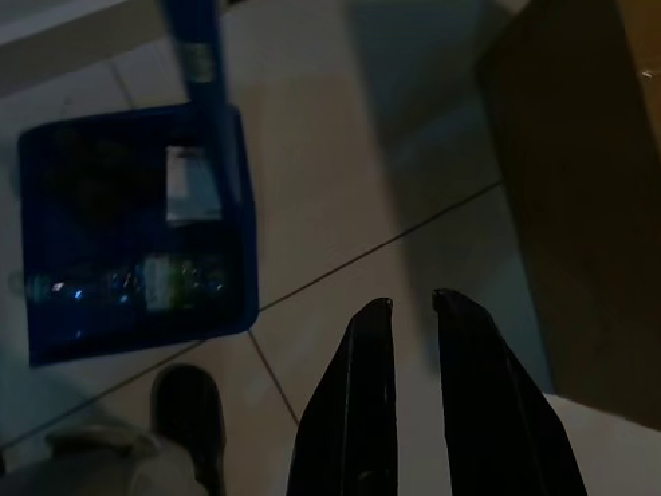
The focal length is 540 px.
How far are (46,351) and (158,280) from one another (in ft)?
0.489

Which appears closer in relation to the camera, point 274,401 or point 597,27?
point 597,27

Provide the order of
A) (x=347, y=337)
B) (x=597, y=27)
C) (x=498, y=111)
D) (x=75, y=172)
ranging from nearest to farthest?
(x=347, y=337)
(x=597, y=27)
(x=75, y=172)
(x=498, y=111)

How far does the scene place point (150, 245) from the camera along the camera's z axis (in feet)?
2.114

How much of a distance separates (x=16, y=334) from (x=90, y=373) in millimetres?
90

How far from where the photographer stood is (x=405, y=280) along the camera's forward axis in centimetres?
69.9

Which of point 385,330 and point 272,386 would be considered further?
point 272,386

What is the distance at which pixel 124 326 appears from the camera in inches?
24.58

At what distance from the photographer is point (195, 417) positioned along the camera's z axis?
0.630 m

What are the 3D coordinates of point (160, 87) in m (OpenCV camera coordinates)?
(-0.209, -0.198, 0.672)

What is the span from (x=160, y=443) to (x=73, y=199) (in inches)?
13.24

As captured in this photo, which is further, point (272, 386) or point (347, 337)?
point (272, 386)

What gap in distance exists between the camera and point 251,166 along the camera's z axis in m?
0.683

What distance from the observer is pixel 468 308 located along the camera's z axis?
94mm

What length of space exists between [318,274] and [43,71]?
39.8 cm

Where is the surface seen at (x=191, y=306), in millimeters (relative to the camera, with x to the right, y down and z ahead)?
(-154, 65, 618)

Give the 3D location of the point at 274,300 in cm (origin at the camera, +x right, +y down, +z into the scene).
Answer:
(-6.7, 6.5, 67.2)

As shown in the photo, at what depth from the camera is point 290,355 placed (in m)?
0.671

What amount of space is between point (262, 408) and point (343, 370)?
61.5 cm

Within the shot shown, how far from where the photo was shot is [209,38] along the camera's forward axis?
201 millimetres

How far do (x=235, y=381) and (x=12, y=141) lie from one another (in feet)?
1.250

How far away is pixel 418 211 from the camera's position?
0.711m

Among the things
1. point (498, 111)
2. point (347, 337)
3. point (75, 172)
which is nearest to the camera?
point (347, 337)
